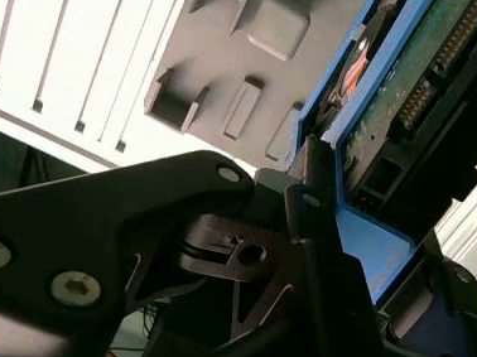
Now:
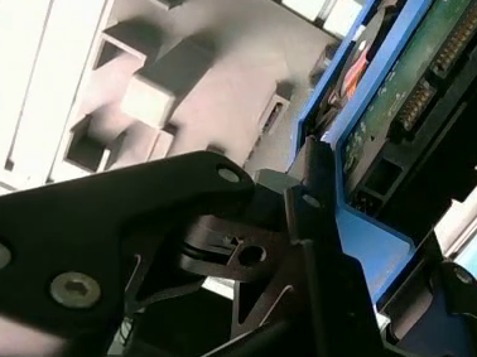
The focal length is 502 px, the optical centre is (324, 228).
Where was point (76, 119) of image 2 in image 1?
[156, 74]
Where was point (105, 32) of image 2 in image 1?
out of view
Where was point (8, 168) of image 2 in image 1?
[78, 129]
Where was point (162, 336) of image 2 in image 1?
[190, 327]
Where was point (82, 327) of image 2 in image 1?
on the gripper
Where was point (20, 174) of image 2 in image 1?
[91, 135]
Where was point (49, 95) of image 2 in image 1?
[129, 48]
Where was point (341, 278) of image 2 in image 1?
on the gripper
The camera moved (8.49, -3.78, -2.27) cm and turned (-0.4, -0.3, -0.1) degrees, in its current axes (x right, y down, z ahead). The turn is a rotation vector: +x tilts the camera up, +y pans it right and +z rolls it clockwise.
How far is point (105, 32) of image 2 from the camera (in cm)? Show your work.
In image 1: out of view, so can't triangulate
Estimated depth ≈ 38.3 cm
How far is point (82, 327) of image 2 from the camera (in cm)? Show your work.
In image 1: it moves with the camera, so can't triangulate
Estimated depth ≈ 6.6 cm
